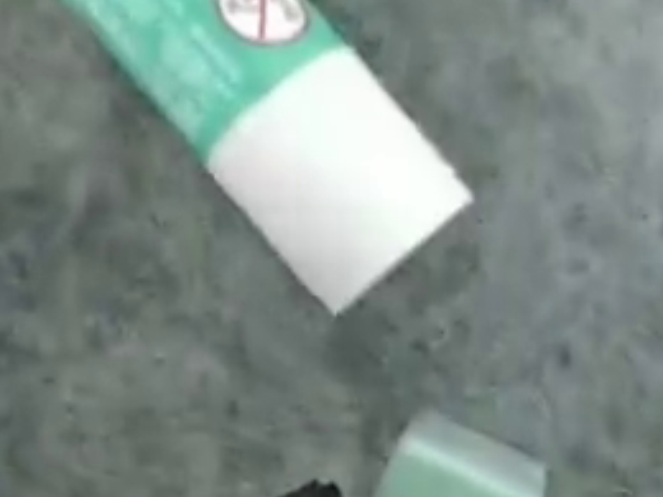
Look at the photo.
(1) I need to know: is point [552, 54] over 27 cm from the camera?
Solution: No.
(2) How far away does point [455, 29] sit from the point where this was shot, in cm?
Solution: About 13.8 cm from the camera.
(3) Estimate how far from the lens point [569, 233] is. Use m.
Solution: About 0.135 m.
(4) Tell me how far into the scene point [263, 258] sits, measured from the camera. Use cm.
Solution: Roughly 14.2 cm.
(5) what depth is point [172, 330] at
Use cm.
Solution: The depth is 14.4 cm.
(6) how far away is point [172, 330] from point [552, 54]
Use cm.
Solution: Straight line: 5.7 cm.
